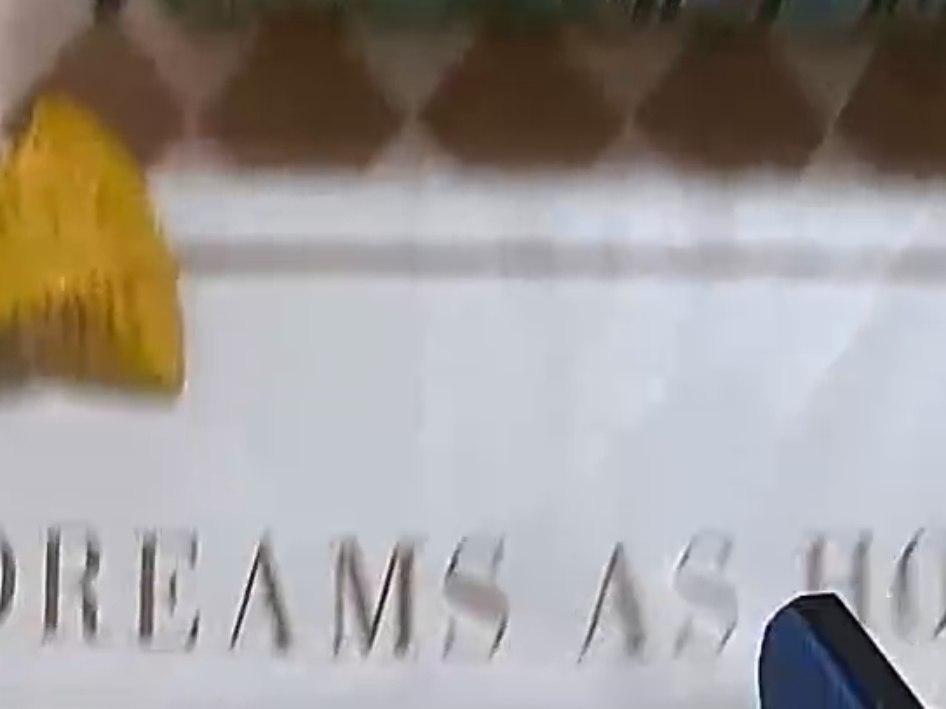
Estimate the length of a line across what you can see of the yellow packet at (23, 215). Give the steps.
True size ≈ 7.1 cm
Edges: (21, 383), (25, 115)
Size in pixels = √((25 - 21)² + (383 - 115)²) = 268 px
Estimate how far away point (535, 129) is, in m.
0.28
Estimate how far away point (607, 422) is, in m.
0.26
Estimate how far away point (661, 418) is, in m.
0.26
